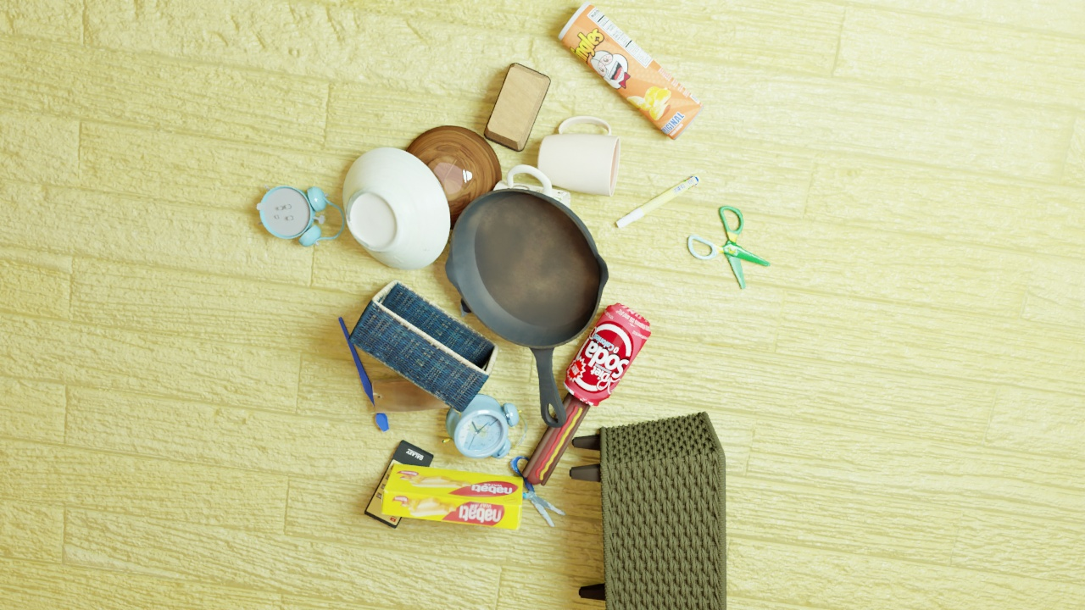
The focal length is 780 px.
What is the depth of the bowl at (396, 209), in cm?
106.4
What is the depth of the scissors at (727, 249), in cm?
112.5
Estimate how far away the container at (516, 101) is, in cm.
106.7
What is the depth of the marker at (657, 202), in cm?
111.2
